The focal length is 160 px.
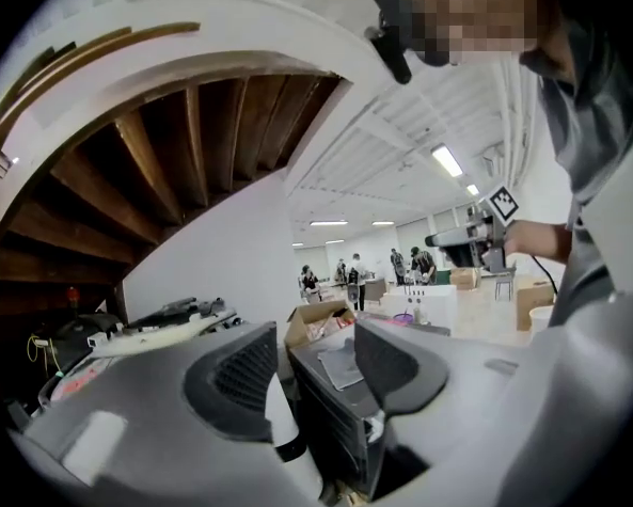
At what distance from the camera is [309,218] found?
14.228ft

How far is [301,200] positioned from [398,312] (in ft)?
10.636

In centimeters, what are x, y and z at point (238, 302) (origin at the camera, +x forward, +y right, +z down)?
(145.0, -75.6, 48.6)

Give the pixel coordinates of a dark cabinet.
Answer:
(333, 422)

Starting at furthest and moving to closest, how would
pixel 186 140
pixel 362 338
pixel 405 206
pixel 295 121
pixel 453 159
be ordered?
pixel 405 206, pixel 453 159, pixel 295 121, pixel 186 140, pixel 362 338

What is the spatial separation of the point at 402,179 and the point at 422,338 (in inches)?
139.15

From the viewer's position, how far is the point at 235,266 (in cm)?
146.6

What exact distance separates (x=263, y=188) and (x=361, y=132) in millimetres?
1299

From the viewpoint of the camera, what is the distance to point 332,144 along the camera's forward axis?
136.7cm

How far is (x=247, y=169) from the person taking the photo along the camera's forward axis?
1.346 m

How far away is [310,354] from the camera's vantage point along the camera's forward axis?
0.687m

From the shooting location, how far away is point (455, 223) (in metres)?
4.396

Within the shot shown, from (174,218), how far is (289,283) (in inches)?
51.59

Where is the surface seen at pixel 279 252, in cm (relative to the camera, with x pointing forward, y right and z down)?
(177.4, -41.9, -1.0)

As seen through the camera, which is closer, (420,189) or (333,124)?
(333,124)

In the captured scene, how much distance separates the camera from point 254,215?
161.2 centimetres

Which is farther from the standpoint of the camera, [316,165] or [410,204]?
[410,204]

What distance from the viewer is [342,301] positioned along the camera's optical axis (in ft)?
4.975
